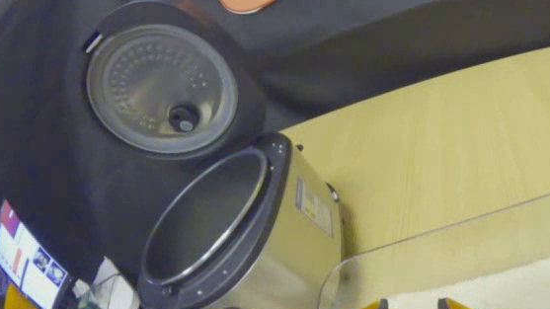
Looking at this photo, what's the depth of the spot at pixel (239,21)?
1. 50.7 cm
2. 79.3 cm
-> 2
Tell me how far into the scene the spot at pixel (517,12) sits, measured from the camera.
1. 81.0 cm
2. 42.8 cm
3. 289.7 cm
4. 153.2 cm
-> 2
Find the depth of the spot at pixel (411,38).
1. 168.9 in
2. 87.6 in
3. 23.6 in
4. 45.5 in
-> 3
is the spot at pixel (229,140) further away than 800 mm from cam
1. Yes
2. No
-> 2
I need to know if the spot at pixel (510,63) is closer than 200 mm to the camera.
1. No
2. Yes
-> 1
